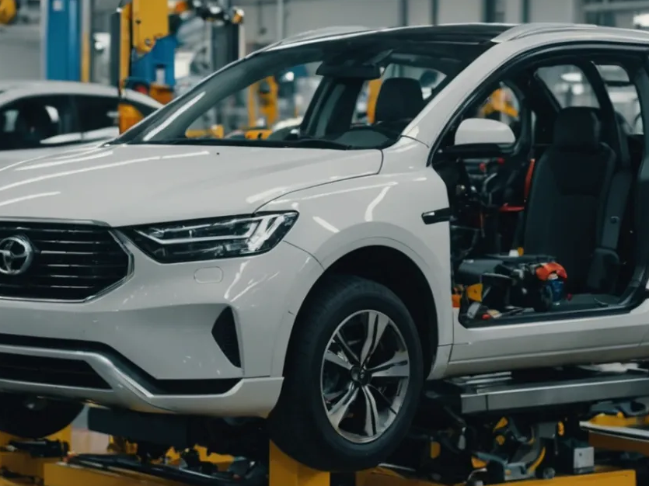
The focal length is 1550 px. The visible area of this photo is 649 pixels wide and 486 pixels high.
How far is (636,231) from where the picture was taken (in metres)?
5.12

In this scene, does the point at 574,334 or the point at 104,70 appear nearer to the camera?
the point at 574,334

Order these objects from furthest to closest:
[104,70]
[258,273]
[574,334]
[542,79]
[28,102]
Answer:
[104,70] → [28,102] → [542,79] → [574,334] → [258,273]

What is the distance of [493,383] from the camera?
485cm

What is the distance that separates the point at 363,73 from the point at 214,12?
330 inches

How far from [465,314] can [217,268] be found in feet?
3.08

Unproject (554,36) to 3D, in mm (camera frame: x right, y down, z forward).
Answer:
(738, -662, 4956)

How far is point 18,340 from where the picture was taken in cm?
430

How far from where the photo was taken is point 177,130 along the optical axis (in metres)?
5.29

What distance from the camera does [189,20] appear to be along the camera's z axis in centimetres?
1498

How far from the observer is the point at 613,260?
16.9ft

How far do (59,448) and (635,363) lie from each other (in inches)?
87.4

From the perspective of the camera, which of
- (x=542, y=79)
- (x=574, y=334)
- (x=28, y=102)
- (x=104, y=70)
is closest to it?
(x=574, y=334)

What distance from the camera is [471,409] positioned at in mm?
4608

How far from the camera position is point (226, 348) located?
158 inches

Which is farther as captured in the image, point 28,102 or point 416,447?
point 28,102

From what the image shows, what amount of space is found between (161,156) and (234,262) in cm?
72

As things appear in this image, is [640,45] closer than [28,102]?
Yes

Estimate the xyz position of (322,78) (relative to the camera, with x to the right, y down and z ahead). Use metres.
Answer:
(-0.01, -0.56, 5.29)

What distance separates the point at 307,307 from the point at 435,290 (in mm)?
453

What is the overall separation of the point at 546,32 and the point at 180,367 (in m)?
1.75

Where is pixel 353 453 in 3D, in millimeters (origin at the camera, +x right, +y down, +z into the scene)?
(78, 572, 4241)

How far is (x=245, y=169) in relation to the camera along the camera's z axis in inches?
170
